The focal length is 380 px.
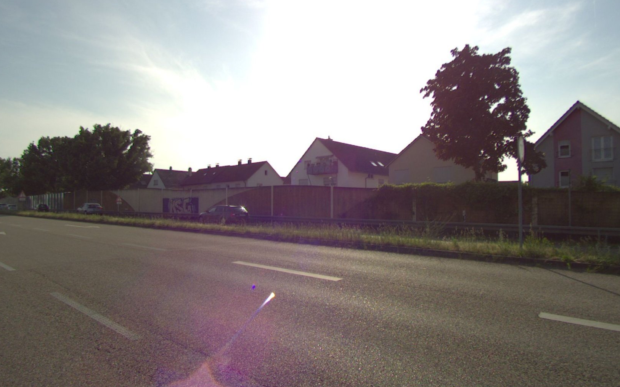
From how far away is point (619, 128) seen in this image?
33.7 m

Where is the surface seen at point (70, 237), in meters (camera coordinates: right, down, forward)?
(-9.33, 1.67, 14.20)

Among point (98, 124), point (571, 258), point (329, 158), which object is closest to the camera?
point (571, 258)

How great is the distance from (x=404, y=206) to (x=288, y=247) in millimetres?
13724

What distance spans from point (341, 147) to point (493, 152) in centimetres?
3036

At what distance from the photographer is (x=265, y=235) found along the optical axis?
1368 cm

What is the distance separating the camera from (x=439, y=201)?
858 inches

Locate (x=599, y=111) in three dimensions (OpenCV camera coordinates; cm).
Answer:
(2464, -683, 3445)

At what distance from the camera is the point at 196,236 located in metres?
14.1

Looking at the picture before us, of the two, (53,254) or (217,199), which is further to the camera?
(217,199)

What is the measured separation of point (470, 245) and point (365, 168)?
147 feet

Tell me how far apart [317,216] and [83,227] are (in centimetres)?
1371

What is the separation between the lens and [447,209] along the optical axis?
21529mm

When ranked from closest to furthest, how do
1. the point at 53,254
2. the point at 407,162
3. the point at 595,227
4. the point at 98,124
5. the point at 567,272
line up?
the point at 567,272, the point at 53,254, the point at 595,227, the point at 407,162, the point at 98,124

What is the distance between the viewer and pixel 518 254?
8731mm

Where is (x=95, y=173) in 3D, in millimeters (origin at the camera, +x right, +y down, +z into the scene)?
(-34551, -3106, 58874)

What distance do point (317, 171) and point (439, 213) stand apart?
32.0m

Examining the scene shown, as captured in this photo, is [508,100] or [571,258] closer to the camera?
[571,258]

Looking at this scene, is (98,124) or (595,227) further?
(98,124)

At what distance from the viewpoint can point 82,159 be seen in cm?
5834

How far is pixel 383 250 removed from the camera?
33.7 feet

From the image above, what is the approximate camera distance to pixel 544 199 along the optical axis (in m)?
18.6

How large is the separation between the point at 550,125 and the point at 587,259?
3389 centimetres
